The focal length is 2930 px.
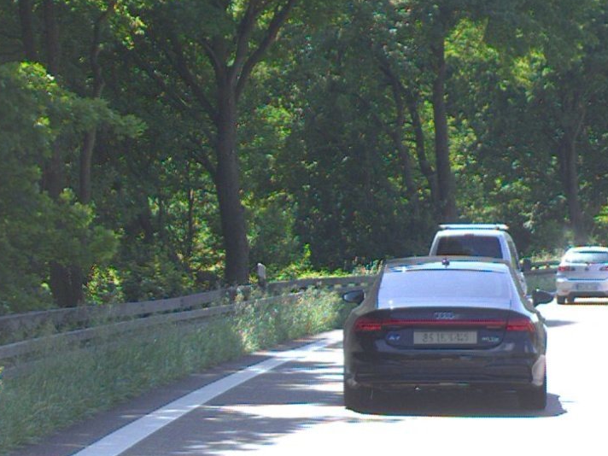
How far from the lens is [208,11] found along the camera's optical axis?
190 ft

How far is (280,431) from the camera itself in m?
23.2

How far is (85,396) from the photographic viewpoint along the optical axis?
2412cm

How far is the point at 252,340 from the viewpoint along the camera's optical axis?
1501 inches

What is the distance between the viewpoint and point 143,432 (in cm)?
2296

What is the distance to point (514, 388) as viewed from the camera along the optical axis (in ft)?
85.9

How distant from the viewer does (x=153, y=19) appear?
184 ft

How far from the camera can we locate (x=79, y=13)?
4937 cm

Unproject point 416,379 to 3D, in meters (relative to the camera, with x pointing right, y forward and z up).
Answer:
(0.98, 25.63, -1.32)

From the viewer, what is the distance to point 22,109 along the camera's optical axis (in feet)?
111
